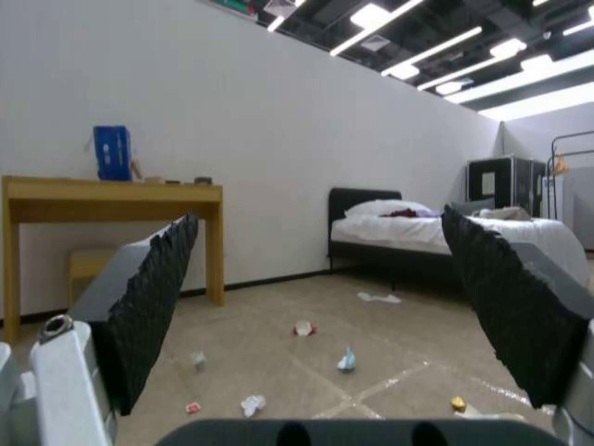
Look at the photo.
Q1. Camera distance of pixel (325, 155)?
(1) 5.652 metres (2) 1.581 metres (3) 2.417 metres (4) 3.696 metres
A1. 4

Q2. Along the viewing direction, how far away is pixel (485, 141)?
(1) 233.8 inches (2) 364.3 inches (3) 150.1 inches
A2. 1

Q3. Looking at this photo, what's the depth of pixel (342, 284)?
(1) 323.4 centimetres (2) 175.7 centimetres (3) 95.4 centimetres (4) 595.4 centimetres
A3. 1

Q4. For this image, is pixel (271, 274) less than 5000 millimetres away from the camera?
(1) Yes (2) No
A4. 1

